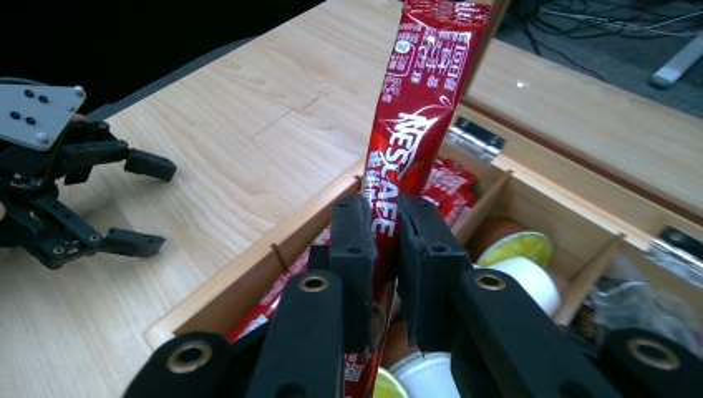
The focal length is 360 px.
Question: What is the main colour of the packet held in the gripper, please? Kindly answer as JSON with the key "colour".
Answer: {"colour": "red"}

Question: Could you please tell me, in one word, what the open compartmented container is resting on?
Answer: Table

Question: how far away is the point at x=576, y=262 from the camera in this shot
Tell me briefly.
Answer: Looks like 22.7 cm.

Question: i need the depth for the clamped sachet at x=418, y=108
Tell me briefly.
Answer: Maybe 9.6 cm.

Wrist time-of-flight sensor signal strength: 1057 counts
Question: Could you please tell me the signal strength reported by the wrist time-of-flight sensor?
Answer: The sensor reports a signal strength of 1057 counts.

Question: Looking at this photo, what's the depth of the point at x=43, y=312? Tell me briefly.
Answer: 27.5 cm from the camera.

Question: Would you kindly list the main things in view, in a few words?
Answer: Robot grippers, red sachets, wooden box, capsules, table, cables

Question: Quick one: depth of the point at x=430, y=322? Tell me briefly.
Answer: The depth is 7.3 cm.

